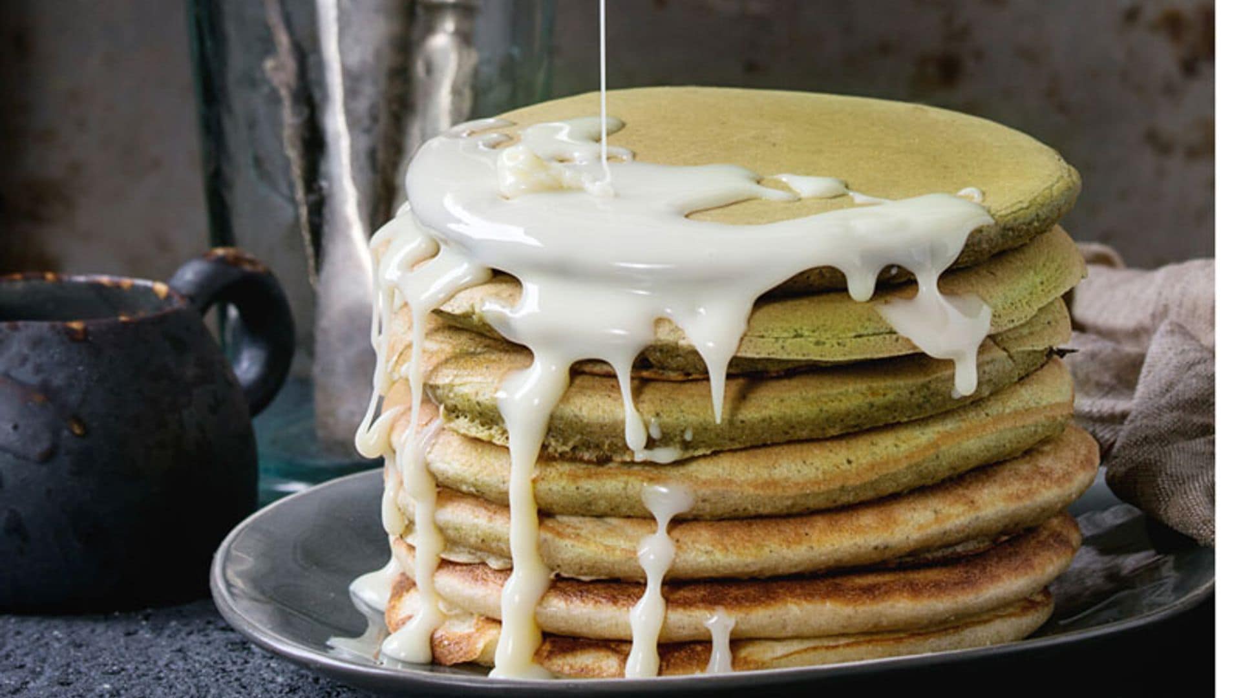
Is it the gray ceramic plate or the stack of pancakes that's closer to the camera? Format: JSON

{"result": "stack of pancakes"}

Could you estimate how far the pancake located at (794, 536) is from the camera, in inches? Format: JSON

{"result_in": 17.3}

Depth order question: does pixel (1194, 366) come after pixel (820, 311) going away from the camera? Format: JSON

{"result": true}

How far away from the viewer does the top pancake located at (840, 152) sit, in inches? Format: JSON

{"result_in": 18.8}

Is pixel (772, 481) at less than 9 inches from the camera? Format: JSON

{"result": false}

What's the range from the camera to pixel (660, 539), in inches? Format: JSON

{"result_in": 17.2}

